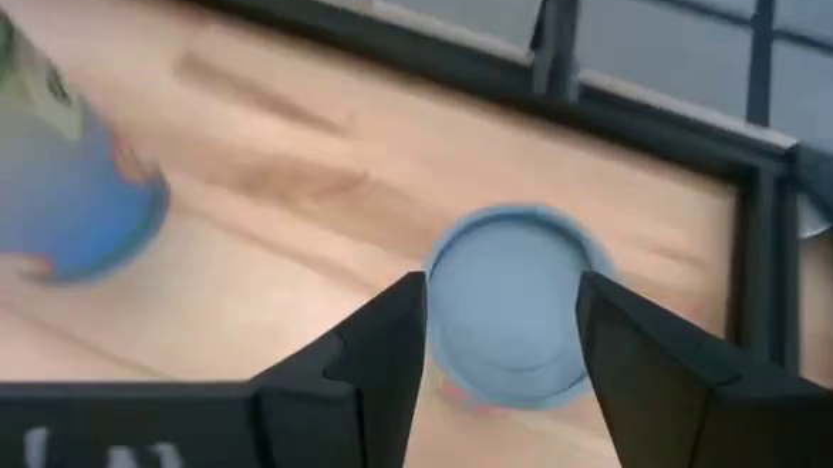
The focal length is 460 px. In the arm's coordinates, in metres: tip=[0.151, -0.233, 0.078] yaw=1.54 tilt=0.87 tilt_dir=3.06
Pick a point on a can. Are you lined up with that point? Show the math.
Can: at (83, 192)
Where the gripper would land, going straight down: (483, 341)
Gap right in the image ≈ -0.145 m
Gap up in the image ≈ 0.053 m
Image right, in the arm's axes = (cos(yaw), sin(yaw)) = (cos(1.54), sin(1.54)) = (0.031, 1.000)
Image up, in the arm's axes = (-sin(yaw), cos(yaw)) = (-1.000, 0.031)
Move = gap right · image right + gap up · image up = -0.145 · (0.031, 1.000) + 0.053 · (-1.000, 0.031) = (-0.057, -0.143) m
Target = tip + move = (0.151, -0.233) + (-0.057, -0.143) = (0.094, -0.376) m
Distance to move = √((-0.057)² + (-0.143)²) = 0.154 m
Lined up (within 0.02 m)? 0.154 ≥ 0.02, so no
